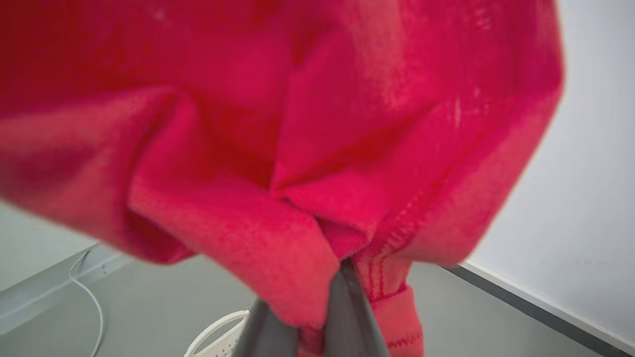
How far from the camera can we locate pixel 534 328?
0.514 metres

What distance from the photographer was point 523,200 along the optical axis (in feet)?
1.560

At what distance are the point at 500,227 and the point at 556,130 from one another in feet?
0.746

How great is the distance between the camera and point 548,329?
19.99 inches

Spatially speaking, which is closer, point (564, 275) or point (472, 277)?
point (564, 275)

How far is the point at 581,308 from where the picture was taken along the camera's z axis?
475 mm

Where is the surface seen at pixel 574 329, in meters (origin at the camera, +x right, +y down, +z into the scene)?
(0.571, 0.292, 0.499)

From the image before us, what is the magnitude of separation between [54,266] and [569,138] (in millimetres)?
1089

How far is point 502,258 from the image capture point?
55.8 cm

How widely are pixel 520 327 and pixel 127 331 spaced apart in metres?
0.862

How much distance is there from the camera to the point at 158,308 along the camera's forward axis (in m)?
0.551

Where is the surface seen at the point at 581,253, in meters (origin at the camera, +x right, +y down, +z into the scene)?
(0.509, 0.107, 0.440)

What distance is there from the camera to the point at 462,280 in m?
0.627

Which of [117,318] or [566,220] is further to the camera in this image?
[117,318]

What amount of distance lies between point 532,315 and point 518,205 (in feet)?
0.912

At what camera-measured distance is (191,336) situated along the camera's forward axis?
1.651ft

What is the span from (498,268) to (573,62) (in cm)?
44.4

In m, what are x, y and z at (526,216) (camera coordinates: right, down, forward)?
(0.430, 0.038, 0.483)

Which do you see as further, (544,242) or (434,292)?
(434,292)

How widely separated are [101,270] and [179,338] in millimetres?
301

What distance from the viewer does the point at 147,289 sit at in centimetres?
58.8
